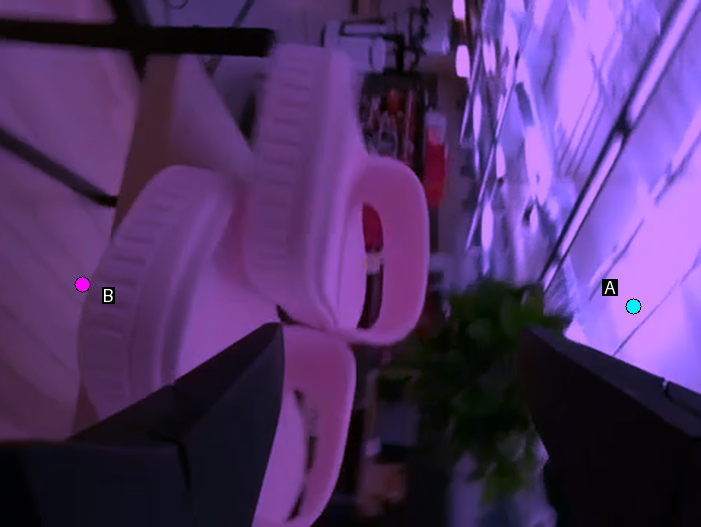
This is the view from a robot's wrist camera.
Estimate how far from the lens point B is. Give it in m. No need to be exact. About 0.4 metres.
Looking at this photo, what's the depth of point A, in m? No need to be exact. About 3.5 metres.
